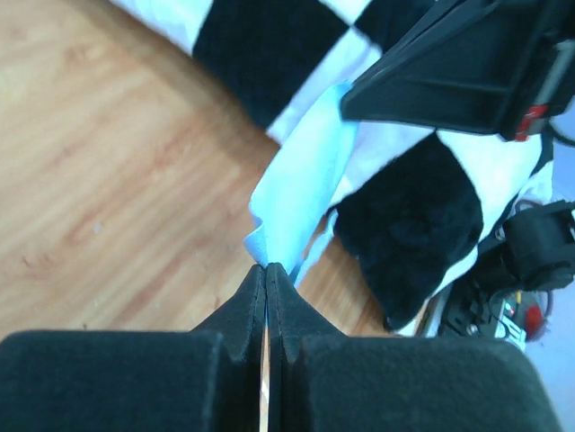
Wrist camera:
Check: point [300, 132] nearer than 4 inches to camera?
=> no
I'd like to know the distance between point [530, 122] and point [343, 222].
=> about 9.5 inches
the depth at point [530, 122]?
=> about 7.7 inches
Could you figure out which of point [343, 222] and point [561, 195] is farther away?
=> point [561, 195]
Looking at this photo, what's the depth of point [420, 235]?
=> about 16.0 inches
How far away from the viewer does point [529, 152] sit?
=> about 18.1 inches
